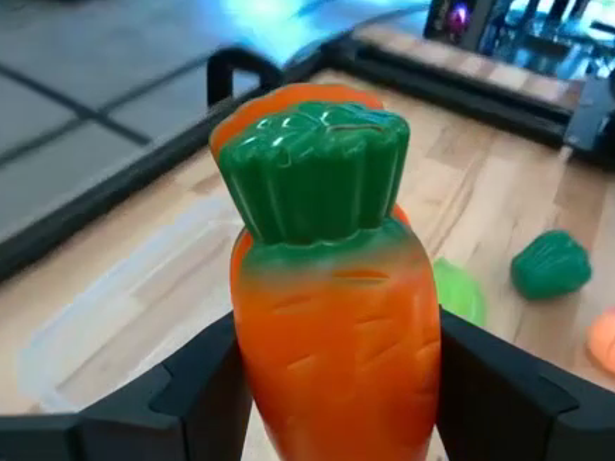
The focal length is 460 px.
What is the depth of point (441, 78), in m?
0.583
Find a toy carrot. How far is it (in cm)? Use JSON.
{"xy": [332, 281], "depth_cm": 7.0}
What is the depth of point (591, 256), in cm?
38.8
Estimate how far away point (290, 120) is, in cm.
7.2
